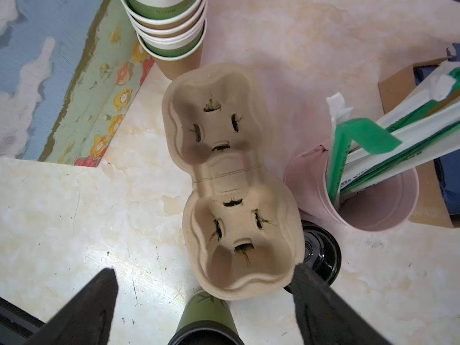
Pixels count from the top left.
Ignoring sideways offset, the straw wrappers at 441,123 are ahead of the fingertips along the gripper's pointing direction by 9.6 cm.
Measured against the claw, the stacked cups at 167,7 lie left.
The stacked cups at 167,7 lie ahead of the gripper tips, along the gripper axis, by 16.6 cm.
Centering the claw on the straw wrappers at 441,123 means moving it 18.8 cm right and 3.2 cm up.
